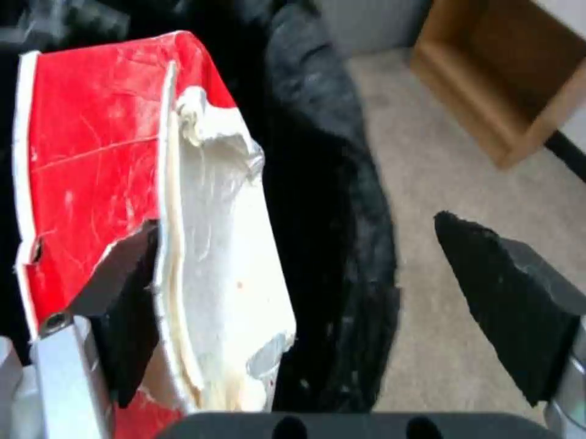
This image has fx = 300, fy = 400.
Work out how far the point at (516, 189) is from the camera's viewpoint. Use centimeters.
81.8
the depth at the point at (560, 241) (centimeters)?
74.9
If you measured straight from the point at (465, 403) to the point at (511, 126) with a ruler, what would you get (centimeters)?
66.8
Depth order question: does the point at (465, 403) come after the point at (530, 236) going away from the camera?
no
